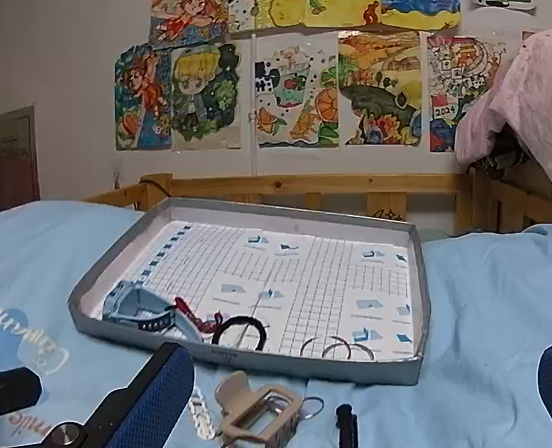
Please report the distance between the lens and pixel (503, 425). Give it in cm. Format: JSON -> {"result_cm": 18.8}
Range to pixel (340, 52) in cm? Format: JSON -> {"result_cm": 118.6}
Check whether the distance from the camera to pixel (261, 134) is below 60 centimeters. Format: JSON -> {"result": false}
Check which of pixel (354, 167) and pixel (98, 378) is farther from the camera. Format: JSON -> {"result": "pixel (354, 167)"}
